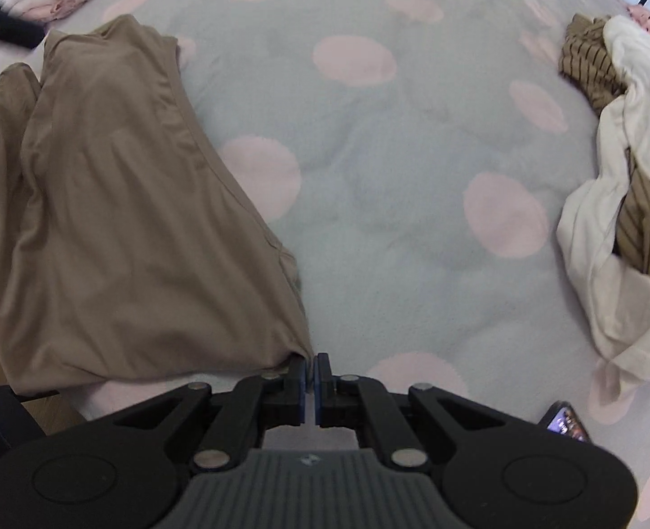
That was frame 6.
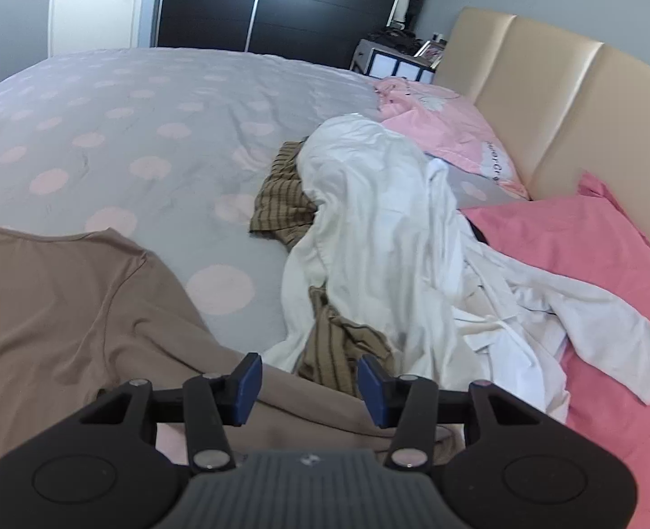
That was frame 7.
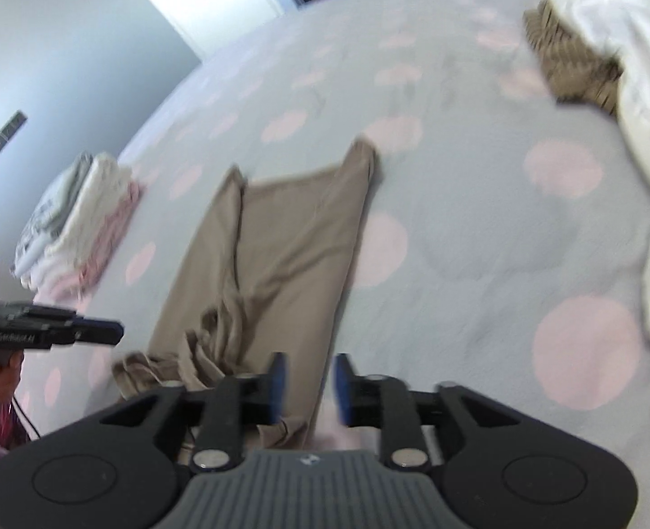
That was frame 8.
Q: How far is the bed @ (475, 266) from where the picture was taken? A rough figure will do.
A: 0.21 m
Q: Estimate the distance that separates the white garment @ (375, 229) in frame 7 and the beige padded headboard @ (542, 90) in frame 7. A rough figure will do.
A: 0.87 m
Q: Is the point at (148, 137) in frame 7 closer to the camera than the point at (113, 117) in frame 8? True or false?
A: True
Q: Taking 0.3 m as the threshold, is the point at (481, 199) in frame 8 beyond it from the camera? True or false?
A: False
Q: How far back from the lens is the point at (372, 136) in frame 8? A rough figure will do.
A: 0.35 m
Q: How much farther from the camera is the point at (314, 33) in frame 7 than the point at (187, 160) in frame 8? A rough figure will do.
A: 1.37 m
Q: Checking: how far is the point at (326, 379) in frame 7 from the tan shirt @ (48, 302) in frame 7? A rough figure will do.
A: 0.29 m
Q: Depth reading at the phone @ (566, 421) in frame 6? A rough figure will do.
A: 0.17 m
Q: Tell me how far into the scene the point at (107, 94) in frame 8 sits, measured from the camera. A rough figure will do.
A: 1.65 m
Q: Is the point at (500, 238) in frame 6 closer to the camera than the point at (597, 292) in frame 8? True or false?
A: False
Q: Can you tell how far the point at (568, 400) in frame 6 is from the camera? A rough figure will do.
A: 0.18 m
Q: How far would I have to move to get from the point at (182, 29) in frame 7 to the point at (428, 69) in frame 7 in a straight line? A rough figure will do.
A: 1.71 m
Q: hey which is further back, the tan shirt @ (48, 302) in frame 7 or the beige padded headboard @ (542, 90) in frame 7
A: The beige padded headboard
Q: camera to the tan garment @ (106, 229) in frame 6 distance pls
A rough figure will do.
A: 0.18 m
